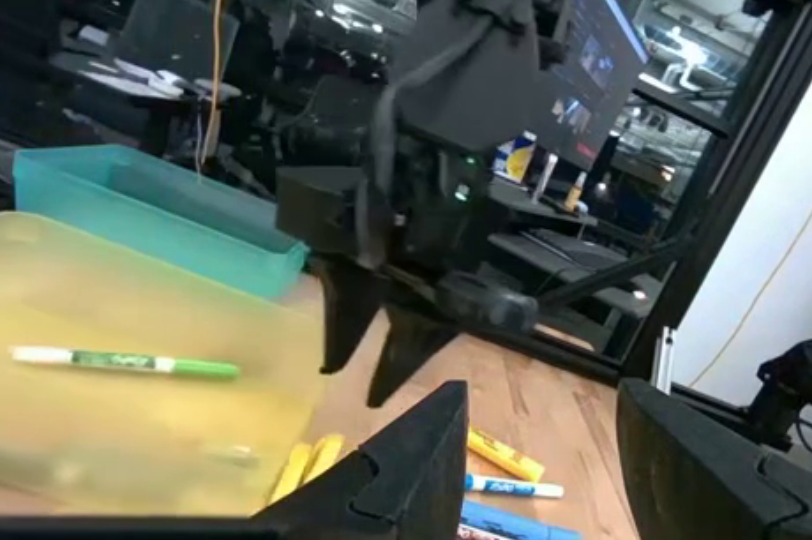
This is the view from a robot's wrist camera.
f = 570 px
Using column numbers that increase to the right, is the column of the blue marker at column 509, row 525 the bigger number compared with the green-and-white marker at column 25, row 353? yes
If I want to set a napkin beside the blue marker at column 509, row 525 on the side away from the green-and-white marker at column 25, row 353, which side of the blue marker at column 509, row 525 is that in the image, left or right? right
